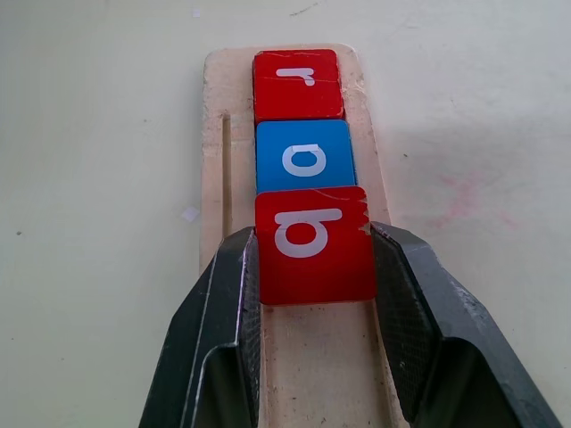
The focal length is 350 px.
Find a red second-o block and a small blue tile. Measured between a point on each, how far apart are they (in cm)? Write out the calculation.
Red second-o block: at (314, 235), depth ≈ 9.5 cm
Small blue tile: at (300, 153), depth ≈ 11.5 cm
Difference in the image plane ≈ 2.6 cm
Depth difference = 11.5 - 9.5 = 2.0 cm
Distance = sqrt(difference in the image plane^2 + depth difference^2) = sqrt(2.6^2 + 2.0^2) = 3.3 cm
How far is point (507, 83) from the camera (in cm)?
14.0
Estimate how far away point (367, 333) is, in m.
0.098
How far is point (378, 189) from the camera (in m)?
0.111
